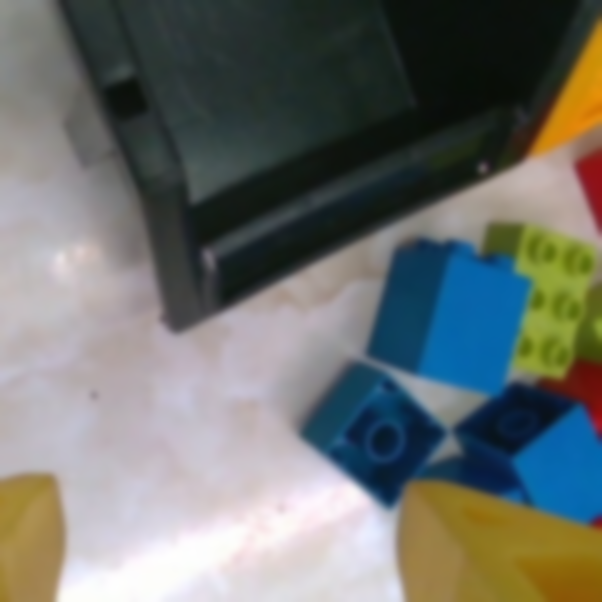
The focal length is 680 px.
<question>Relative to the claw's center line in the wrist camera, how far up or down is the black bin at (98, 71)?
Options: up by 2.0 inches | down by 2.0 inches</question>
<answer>up by 2.0 inches</answer>
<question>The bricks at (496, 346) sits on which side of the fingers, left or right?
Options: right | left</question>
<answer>right</answer>
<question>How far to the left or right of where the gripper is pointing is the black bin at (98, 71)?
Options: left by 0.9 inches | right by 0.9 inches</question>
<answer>left by 0.9 inches</answer>
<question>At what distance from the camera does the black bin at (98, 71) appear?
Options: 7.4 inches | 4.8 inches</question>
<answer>4.8 inches</answer>
